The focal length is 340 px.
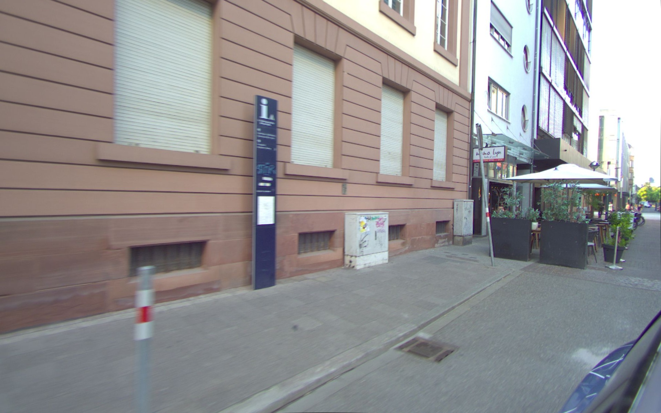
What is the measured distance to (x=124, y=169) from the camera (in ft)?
13.3

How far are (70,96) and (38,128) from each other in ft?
1.51

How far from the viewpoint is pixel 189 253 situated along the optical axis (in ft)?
15.9

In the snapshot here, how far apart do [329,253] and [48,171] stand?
444 cm

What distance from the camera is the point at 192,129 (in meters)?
4.88

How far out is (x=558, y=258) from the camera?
7.89 meters

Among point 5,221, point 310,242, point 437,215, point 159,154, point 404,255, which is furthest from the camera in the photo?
point 437,215

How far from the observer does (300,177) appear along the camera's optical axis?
20.0 feet

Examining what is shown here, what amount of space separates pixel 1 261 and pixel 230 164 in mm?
2658

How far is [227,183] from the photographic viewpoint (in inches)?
198

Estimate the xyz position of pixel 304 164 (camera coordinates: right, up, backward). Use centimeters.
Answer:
(-38, 66, -608)

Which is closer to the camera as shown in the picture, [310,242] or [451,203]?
[310,242]

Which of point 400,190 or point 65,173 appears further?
point 400,190

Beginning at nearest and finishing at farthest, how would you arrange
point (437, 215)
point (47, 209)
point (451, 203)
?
point (47, 209), point (437, 215), point (451, 203)

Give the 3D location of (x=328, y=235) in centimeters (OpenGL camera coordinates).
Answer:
(4, -65, -690)

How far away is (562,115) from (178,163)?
2499 cm

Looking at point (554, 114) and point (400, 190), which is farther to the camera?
point (554, 114)

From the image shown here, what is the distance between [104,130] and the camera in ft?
12.8

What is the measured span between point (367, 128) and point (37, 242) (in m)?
5.87

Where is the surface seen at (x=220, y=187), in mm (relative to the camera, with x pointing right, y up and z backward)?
(-1531, 212, -4968)

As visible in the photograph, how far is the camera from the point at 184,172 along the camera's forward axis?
4581 mm

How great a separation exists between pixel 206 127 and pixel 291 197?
1770 millimetres

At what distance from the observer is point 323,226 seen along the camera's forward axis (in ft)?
21.2
